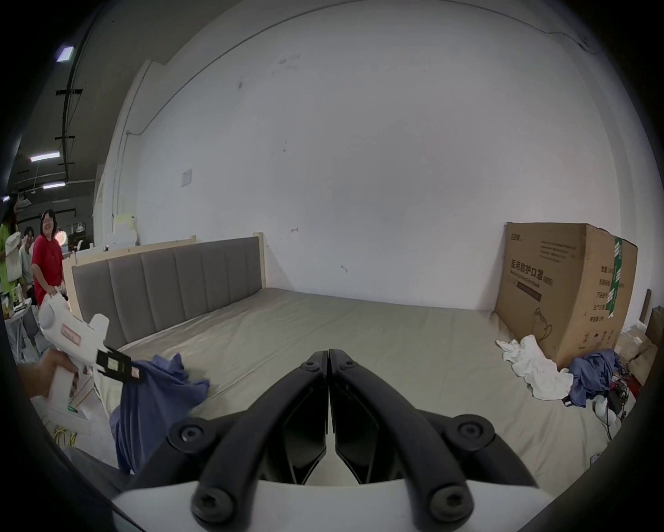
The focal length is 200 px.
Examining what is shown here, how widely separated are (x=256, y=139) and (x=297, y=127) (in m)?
0.36

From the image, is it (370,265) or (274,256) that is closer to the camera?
(370,265)

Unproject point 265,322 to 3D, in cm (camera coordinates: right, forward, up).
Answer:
(-29.5, 81.5, -24.8)

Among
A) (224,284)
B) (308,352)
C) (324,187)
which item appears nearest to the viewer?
(308,352)

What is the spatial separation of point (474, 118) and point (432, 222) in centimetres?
69.5

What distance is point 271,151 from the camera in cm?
117.9

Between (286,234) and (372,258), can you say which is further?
(286,234)

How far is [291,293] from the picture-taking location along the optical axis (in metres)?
1.22

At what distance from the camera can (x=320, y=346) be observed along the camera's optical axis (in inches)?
25.81

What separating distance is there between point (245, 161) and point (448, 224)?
1.45 meters

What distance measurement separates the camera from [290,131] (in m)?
1.10

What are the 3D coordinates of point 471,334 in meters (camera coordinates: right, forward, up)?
(0.590, 0.664, -0.284)

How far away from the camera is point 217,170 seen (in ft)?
4.57

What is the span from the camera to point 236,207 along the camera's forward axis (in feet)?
4.50

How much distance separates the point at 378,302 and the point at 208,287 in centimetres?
92.4

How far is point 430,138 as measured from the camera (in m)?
0.83

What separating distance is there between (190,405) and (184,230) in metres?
1.98

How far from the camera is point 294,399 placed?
62 millimetres

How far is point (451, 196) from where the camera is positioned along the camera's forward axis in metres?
0.87

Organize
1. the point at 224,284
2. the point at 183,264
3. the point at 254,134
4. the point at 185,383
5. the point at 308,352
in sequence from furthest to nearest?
the point at 254,134
the point at 224,284
the point at 183,264
the point at 308,352
the point at 185,383

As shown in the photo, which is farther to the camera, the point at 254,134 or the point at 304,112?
the point at 254,134

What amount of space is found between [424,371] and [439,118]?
121.4 centimetres

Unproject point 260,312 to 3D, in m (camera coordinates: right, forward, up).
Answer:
(-0.355, 0.914, -0.226)
